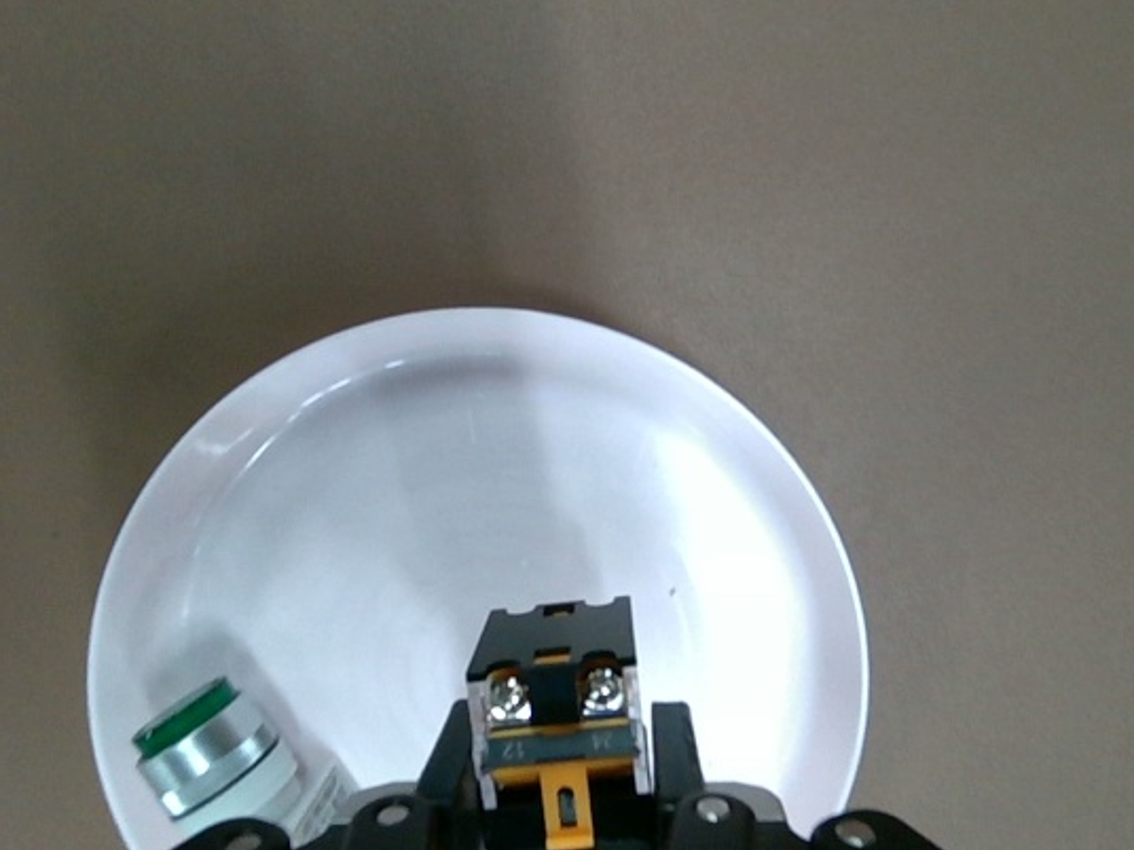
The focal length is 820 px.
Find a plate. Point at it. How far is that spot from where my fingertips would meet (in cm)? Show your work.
Where the fingertips would meet: pixel (570, 745), depth ~ 16.4 cm
Plate: pixel (430, 470), depth ~ 20.0 cm
Ahead = object depth - fingertip depth = 20.0 - 16.4 = 3.6 cm
Right of the fingertips ~ -3.7 cm
Down from the fingertips ~ -5.4 cm
Straight-line distance = sqrt(ahead**2 + right**2 + down**2) = sqrt(3.6**2 + (-3.7)**2 + (-5.4)**2) = 7.5 cm
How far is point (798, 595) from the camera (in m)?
0.205
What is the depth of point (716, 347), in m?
0.206
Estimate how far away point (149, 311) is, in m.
0.195
